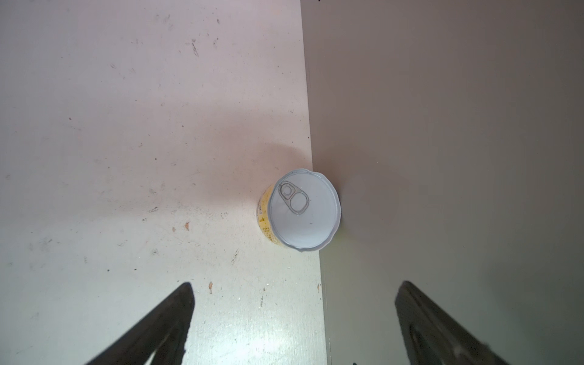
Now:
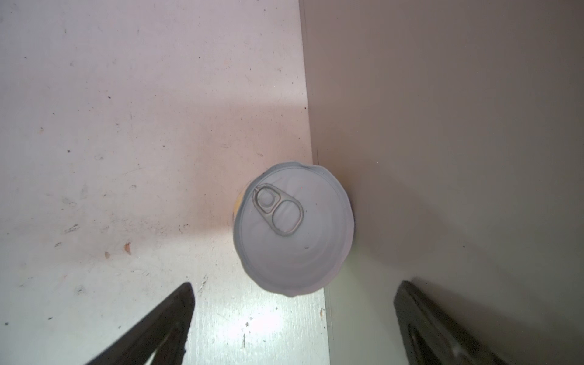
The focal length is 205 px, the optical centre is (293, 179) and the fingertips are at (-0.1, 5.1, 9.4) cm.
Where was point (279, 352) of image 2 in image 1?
[286, 313]
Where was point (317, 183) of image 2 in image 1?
[317, 184]
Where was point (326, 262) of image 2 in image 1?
[322, 233]
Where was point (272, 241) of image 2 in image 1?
[290, 216]
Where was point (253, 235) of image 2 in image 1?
[278, 212]
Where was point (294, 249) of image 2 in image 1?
[303, 223]
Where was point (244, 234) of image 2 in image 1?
[273, 211]
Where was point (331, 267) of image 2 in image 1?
[326, 237]
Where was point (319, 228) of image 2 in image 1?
[318, 212]
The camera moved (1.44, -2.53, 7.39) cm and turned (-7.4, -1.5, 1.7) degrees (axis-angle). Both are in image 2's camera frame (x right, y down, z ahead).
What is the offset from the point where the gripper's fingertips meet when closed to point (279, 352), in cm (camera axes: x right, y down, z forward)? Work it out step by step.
Match in image 1: (286, 313)
Lens distortion: small
With the camera's turn undone = (286, 313) rotated by (7.4, 1.5, -1.7) degrees = (295, 278)
Disparity in y = 278 - 352 = -74 px
Pixels from centre = 278 - 179 = 99 px
Depth = (focal length * move down - pixels from centre * move ahead) / disparity = (205 * (-2.53) - 99 * 7.39) / (-74) = (-518.65 - 731.61) / (-74) = -1250.26 / (-74) = 16.9 cm
Right of the camera: about -1.2 cm
Down from the camera: about 13.4 cm
From the fingertips = (right, down, depth) - fingertips = (-1.2, 13.4, 16.9) - (-0.1, 5.1, 9.4) = (-1.1, 8.3, 7.5) cm
Between the fingers? no
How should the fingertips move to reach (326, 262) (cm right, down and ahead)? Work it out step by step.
Match in image 1: (322, 233)
Lens distortion: small
With the camera's turn undone = (322, 233) rotated by (7.4, 1.5, -1.7) degrees = (328, 205)
Disparity in y = 205 - 262 = -57 px
Pixels from centre = 205 - 179 = 26 px
Depth = (focal length * move down - pixels from centre * move ahead) / disparity = (205 * (-2.53) - 26 * 7.39) / (-57) = (-518.65 - 192.14) / (-57) = -710.79 / (-57) = 12.5 cm
Right of the camera: about 2.0 cm
Down from the camera: about 4.7 cm
From the fingertips = (right, down, depth) - fingertips = (2.0, 4.7, 12.5) - (-0.1, 5.1, 9.4) = (2.1, -0.4, 3.1) cm
Between the fingers? no
